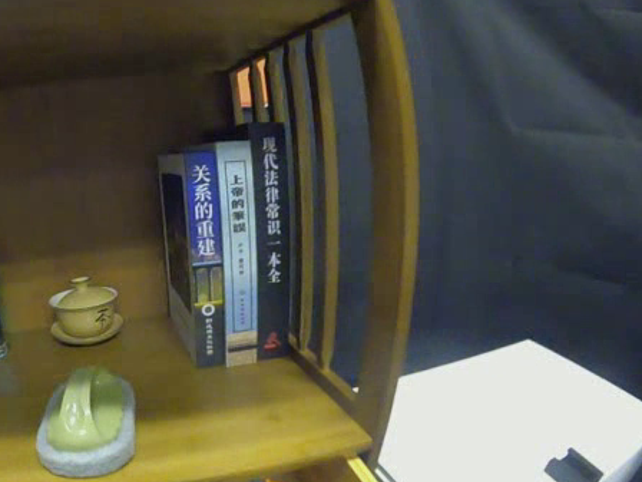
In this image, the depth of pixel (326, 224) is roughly 41.7 cm.
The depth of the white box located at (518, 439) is 56.4 cm.
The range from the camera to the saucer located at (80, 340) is 49.5 cm.
